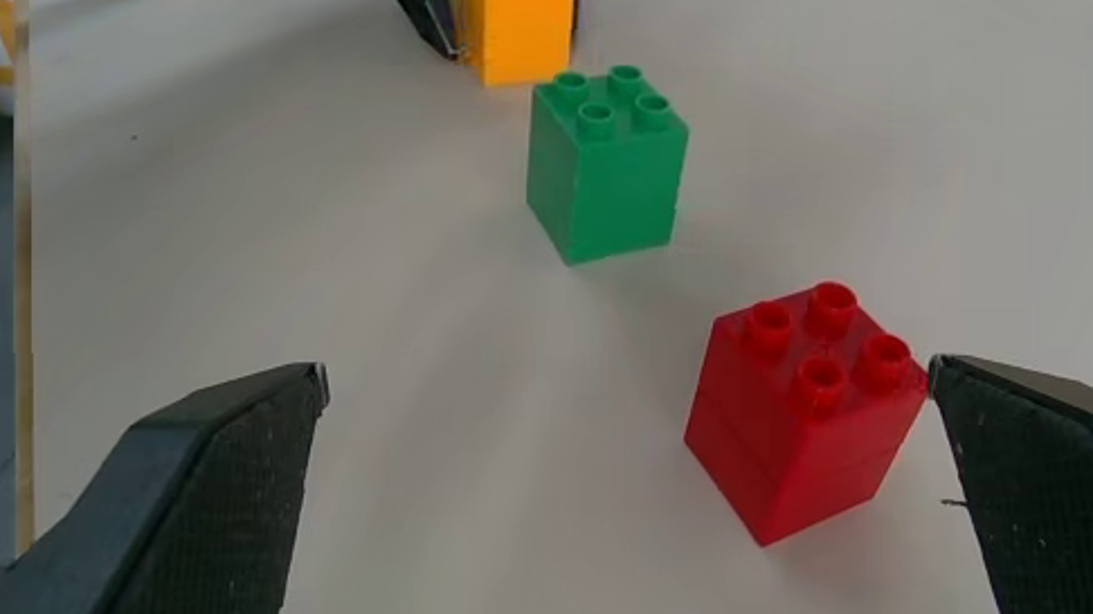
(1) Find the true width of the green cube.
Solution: ~41 mm.
